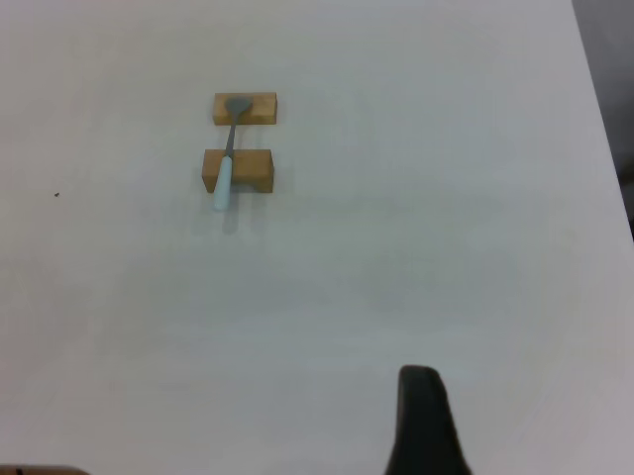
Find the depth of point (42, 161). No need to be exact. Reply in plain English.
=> From where the picture was taken, point (42, 161) is about 23 inches away.
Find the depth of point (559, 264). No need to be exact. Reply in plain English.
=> From where the picture was taken, point (559, 264) is about 20 inches away.
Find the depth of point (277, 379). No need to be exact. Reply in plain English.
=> From where the picture was taken, point (277, 379) is about 19 inches away.
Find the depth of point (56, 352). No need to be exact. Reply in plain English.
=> From where the picture was taken, point (56, 352) is about 19 inches away.
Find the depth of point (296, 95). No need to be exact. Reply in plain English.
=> From where the picture was taken, point (296, 95) is about 24 inches away.
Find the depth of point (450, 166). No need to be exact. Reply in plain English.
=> From where the picture was taken, point (450, 166) is about 22 inches away.
